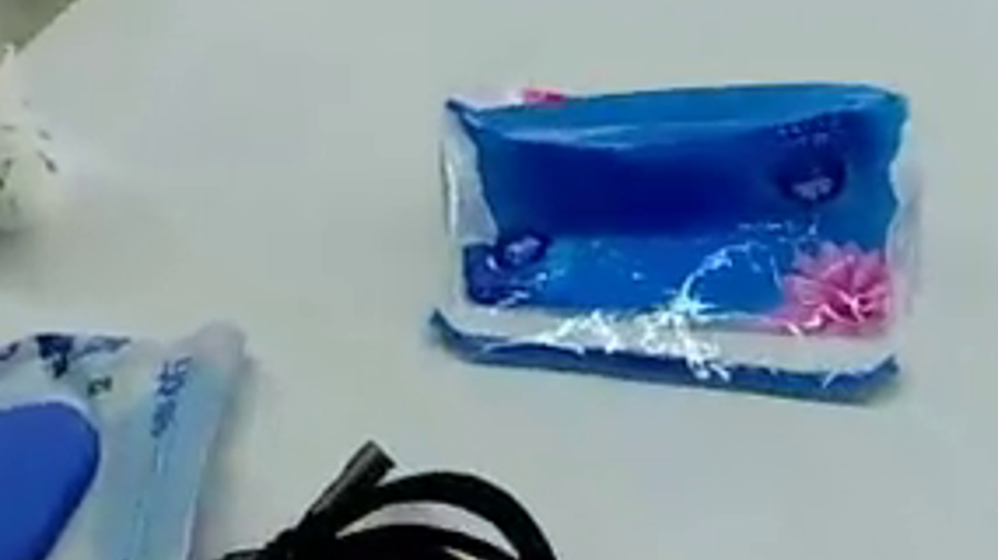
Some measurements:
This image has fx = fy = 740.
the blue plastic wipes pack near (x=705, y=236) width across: 7.7 centimeters
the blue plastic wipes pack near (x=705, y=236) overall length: 12.9 centimeters
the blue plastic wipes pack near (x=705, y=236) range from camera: 20.3 centimeters
